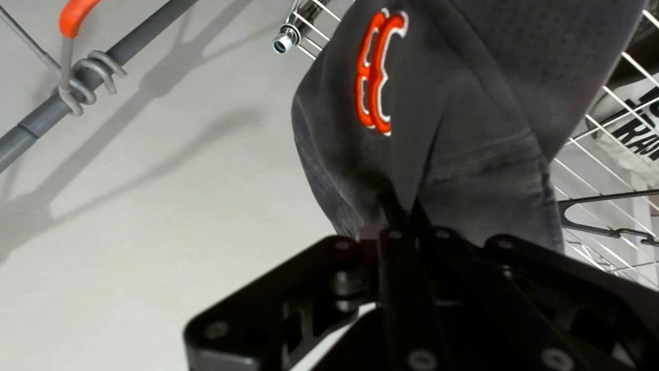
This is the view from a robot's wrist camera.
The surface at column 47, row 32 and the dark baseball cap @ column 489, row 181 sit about 862 millimetres from each other.
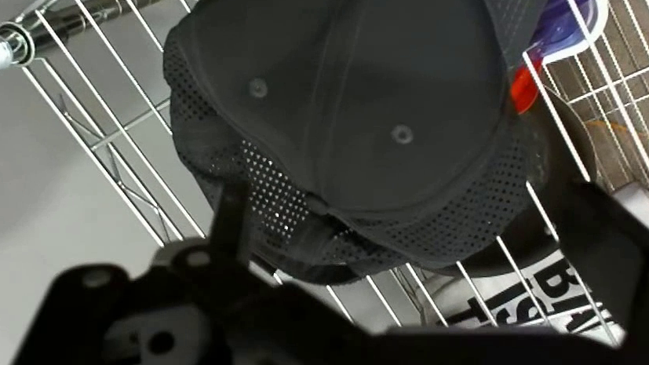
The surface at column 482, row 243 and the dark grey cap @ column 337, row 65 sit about 120 millimetres from each other.
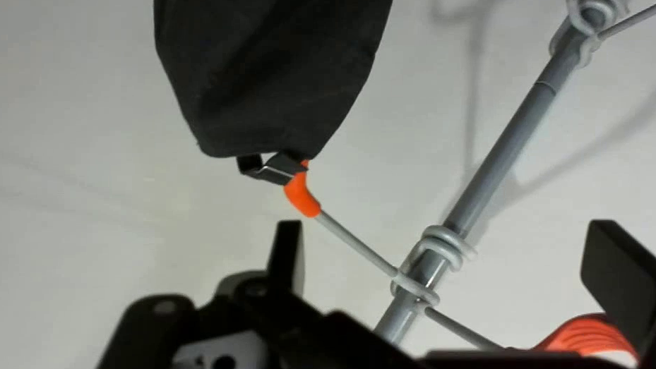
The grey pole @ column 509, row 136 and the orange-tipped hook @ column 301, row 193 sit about 317 millimetres from each other.
